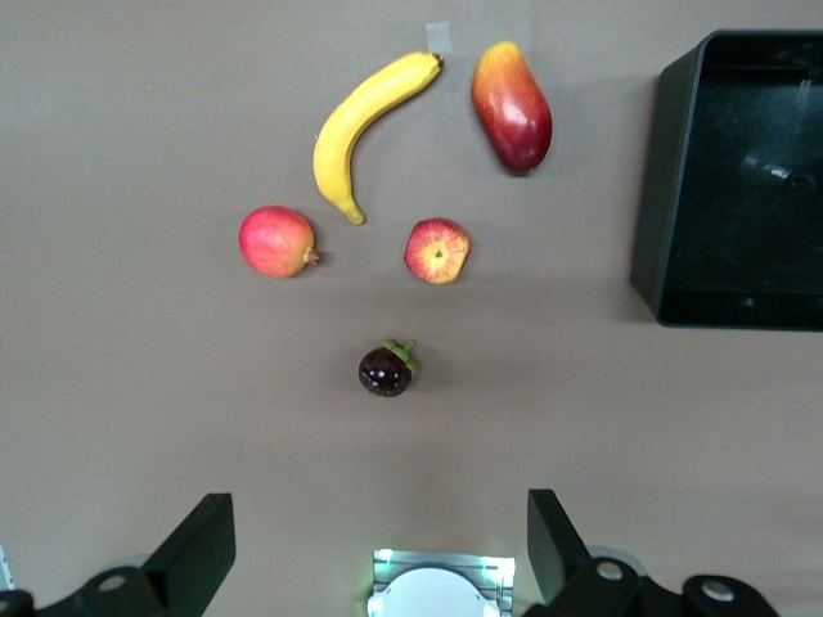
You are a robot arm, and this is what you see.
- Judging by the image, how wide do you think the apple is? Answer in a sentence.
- It measures about 6.3cm.
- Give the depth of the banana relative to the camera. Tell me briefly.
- Roughly 50.3cm.
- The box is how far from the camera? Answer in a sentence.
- The depth is 46.3cm.
